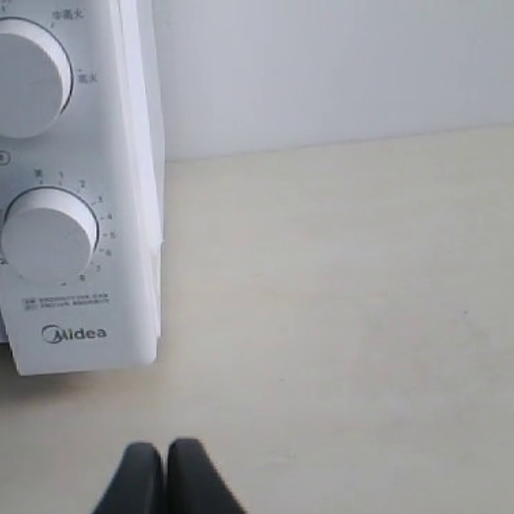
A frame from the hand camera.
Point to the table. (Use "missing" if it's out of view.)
column 361, row 307
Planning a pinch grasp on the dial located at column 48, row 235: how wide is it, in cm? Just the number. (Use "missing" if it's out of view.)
4.3
